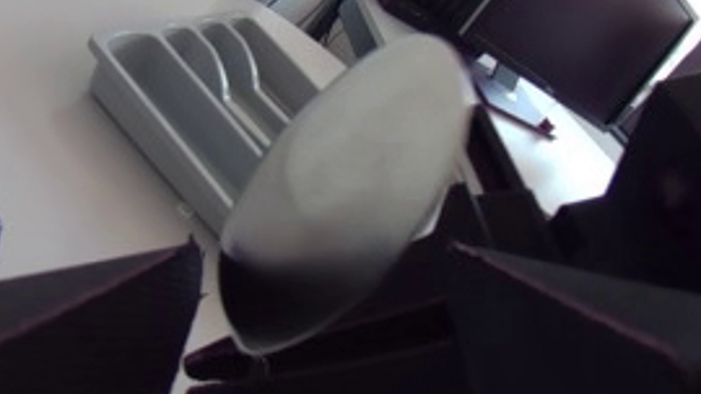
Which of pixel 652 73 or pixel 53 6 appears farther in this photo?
pixel 652 73

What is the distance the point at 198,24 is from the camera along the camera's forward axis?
0.631 metres

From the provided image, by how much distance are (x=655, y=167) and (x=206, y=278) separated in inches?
16.58

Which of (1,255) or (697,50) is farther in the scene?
(697,50)

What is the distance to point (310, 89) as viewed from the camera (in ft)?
2.388

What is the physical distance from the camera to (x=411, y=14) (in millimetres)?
1350

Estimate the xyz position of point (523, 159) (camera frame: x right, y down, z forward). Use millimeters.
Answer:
(381, -76, 1260)

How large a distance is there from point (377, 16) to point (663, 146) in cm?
123.6

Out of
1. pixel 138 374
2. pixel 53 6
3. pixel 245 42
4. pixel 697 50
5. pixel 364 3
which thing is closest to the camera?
pixel 138 374

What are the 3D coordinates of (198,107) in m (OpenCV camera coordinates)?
(-0.150, -0.087, 0.563)

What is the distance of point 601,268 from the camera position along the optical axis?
0.130 m

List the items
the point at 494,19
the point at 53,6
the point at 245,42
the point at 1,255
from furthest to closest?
the point at 494,19 → the point at 245,42 → the point at 53,6 → the point at 1,255

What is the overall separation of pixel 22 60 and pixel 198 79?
0.588 ft

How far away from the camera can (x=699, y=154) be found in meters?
0.100

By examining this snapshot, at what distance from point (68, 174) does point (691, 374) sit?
489mm

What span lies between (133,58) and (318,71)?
1.227ft

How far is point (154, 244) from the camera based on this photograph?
471 millimetres

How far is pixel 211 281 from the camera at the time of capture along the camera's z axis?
485 mm

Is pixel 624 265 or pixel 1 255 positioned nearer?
pixel 624 265

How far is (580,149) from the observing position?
5.607 feet

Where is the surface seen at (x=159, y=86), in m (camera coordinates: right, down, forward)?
(-0.195, -0.109, 0.571)

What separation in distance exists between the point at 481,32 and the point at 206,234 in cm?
88.7

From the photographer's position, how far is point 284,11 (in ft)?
4.674
